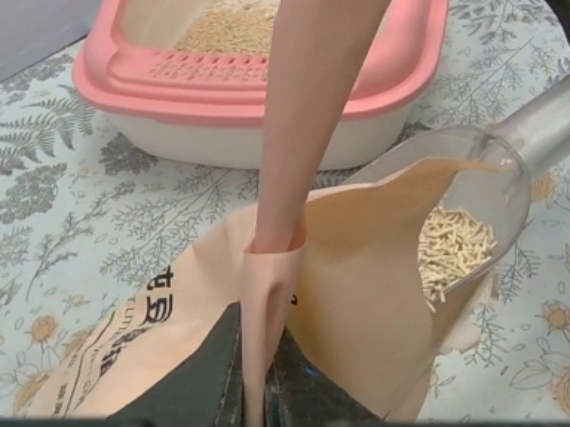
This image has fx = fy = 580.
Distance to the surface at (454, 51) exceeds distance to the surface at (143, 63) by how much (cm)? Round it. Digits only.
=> 13
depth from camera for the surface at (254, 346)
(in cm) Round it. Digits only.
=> 10
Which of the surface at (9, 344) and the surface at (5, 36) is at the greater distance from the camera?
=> surface at (5, 36)
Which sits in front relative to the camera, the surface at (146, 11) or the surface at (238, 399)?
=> surface at (238, 399)
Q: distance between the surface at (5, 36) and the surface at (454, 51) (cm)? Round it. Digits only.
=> 47
